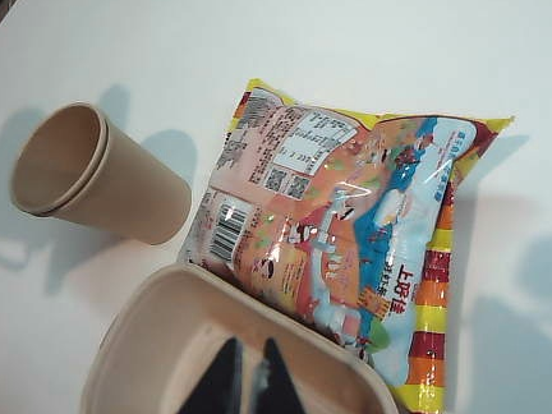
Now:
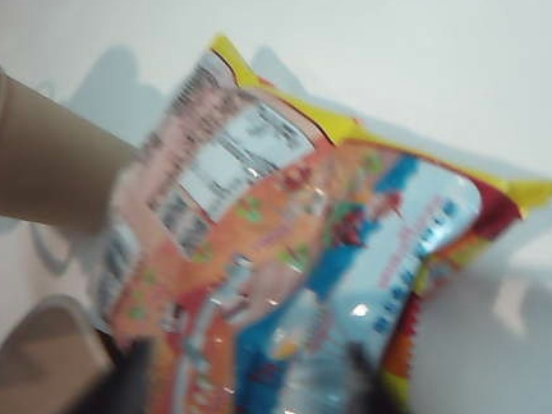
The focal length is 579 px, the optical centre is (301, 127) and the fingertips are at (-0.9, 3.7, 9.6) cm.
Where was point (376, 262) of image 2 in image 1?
[428, 167]
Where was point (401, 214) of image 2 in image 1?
[435, 143]
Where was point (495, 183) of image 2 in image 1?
[480, 121]
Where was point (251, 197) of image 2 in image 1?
[332, 158]
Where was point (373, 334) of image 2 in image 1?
[434, 201]
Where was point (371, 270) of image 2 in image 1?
[427, 171]
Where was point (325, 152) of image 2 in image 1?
[363, 134]
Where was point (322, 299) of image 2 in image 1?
[403, 191]
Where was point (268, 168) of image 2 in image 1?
[336, 143]
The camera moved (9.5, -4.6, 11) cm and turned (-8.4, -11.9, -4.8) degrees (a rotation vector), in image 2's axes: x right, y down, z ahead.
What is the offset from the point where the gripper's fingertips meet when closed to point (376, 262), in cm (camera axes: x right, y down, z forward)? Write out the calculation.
Match in image 1: (428, 167)
Lens distortion: small
Corrected for the turn = (428, 167) rotated by (8.4, 11.9, 4.8) degrees = (561, 98)
Parallax in x = 561 - 376 = 185 px
Pixels from centre = 561 - 301 = 260 px
Depth = (focal length × move right - pixels from centre × move ahead) / parallax = (579 × 9.5 - 260 × 11) / 185 = (5500.5 - 2860) / 185 = 2640.5 / 185 = 14.3 cm
Right of the camera = (x - centre x) × depth / focal length = (376 - 301) × 14.3 / 579 = 1.9 cm
Down from the camera = (y - centre y) × depth / focal length = (262 - 127) × 14.3 / 579 = 3.3 cm
From the fingertips = (right, down, depth) - fingertips = (1.9, 3.3, 14.3) - (-0.9, 3.7, 9.6) = (2.8, -0.4, 4.7) cm
If I closed now, would that point be between the fingertips? no
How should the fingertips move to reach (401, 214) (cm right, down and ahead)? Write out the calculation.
Match in image 1: (435, 143)
Lens distortion: small
Corrected for the turn = (435, 143) rotated by (8.4, 11.9, 4.8) degrees = (573, 73)
Parallax in x = 573 - 401 = 172 px
Pixels from centre = 573 - 301 = 272 px
Depth = (focal length × move right - pixels from centre × move ahead) / parallax = (579 × 9.5 - 272 × 11) / 172 = (5500.5 - 2992) / 172 = 2508.5 / 172 = 14.6 cm
Right of the camera = (x - centre x) × depth / focal length = (401 - 301) × 14.6 / 579 = 2.5 cm
Down from the camera = (y - centre y) × depth / focal length = (214 - 127) × 14.6 / 579 = 2.2 cm
From the fingertips = (right, down, depth) - fingertips = (2.5, 2.2, 14.6) - (-0.9, 3.7, 9.6) = (3.4, -1.5, 5.0) cm
If I closed now, would that point be between the fingertips? no
